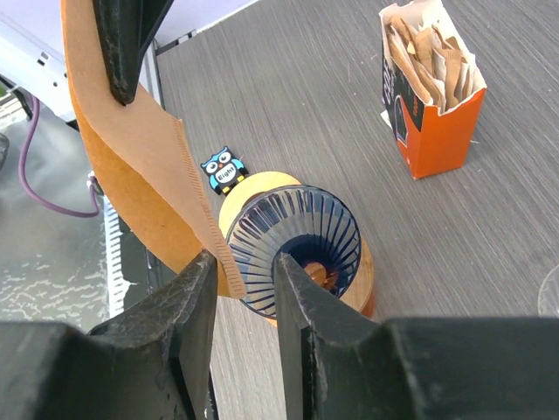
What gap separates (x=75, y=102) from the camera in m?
0.125

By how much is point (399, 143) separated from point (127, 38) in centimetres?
38.5

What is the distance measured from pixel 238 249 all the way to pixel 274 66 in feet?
1.369

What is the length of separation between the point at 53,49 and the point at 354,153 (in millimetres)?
391

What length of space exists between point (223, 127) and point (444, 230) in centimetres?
34.7

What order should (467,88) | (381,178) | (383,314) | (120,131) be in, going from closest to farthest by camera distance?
(120,131), (467,88), (383,314), (381,178)

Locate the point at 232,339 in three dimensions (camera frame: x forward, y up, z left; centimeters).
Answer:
(44.2, -15.2, 5.6)

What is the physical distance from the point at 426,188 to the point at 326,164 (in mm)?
126

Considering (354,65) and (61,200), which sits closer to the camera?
(354,65)

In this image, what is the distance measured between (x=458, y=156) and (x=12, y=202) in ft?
2.410

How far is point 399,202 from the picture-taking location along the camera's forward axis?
1.480 feet

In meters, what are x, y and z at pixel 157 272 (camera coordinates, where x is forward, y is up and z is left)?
(0.509, -0.086, 0.168)

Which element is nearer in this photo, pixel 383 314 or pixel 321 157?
pixel 383 314

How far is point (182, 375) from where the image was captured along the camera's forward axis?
70mm

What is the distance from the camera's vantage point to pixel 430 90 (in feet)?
1.175

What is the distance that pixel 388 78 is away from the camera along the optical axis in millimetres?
449

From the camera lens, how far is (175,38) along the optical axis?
2.566 feet

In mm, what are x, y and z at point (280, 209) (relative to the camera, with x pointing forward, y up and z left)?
(286, 0, 0)

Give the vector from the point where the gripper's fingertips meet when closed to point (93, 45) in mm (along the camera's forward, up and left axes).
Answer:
(-15, 80, 54)

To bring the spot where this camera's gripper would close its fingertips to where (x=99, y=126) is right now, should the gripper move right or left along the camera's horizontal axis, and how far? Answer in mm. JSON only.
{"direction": "left", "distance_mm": 50}

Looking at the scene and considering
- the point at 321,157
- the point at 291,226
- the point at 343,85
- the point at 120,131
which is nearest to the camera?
the point at 120,131

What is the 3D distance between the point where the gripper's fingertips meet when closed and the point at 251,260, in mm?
141

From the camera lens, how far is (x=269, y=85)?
1.944ft

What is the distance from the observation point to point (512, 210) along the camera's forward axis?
412 mm

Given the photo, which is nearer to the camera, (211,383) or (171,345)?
(171,345)

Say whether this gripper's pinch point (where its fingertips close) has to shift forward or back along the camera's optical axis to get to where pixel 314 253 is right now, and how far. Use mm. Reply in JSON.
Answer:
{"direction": "forward", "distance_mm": 167}

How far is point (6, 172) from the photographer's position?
2.328 feet
